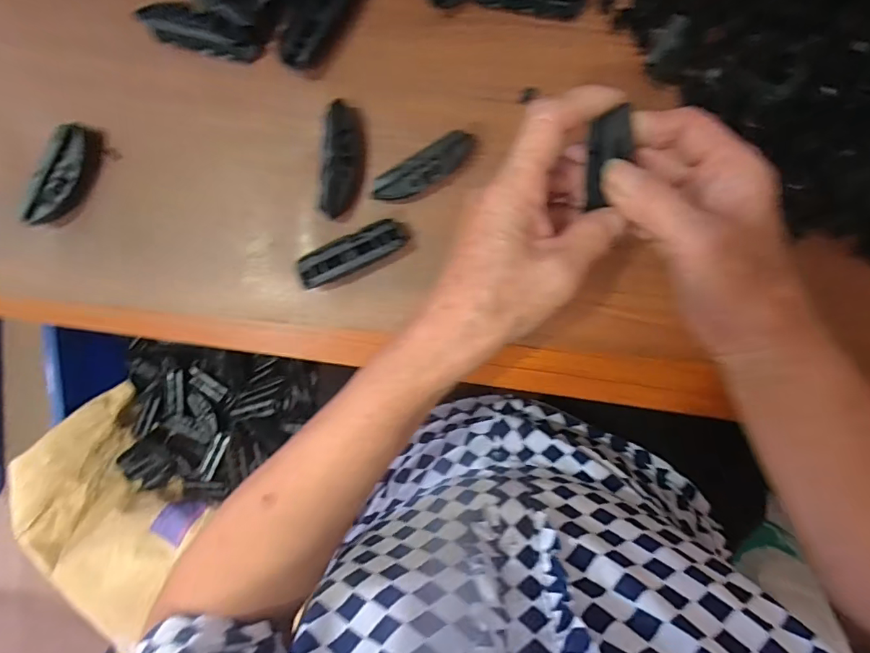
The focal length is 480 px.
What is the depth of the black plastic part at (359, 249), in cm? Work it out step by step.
Endpoints: (298, 276), (408, 228)
Actual size ≈ 7.8 cm
Size in the image = √((408 − 298)² + (276 − 228)²) = 120 px
Distance from the camera = focal length × actual size / size in the image = 480 × 7.8 / 120 = 31.2 cm
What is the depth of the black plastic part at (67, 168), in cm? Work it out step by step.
Endpoints: (86, 125), (43, 225)
Actual size ≈ 7.1 cm
Size in the image = √((86 − 43)² + (225 − 125)²) = 109 px
Distance from the camera = focal length × actual size / size in the image = 480 × 7.1 / 109 = 31.3 cm
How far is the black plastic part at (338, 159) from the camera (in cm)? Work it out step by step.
Endpoints: (344, 100), (335, 219)
Actual size ≈ 7.6 cm
Size in the image = √((344 − 335)² + (219 − 100)²) = 119 px
Distance from the camera = focal length × actual size / size in the image = 480 × 7.6 / 119 = 30.7 cm
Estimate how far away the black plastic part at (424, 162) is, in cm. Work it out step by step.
Endpoints: (374, 199), (475, 137)
Actual size ≈ 7.5 cm
Size in the image = √((475 − 374)² + (199 − 137)²) = 119 px
Distance from the camera = focal length × actual size / size in the image = 480 × 7.5 / 119 = 30.3 cm
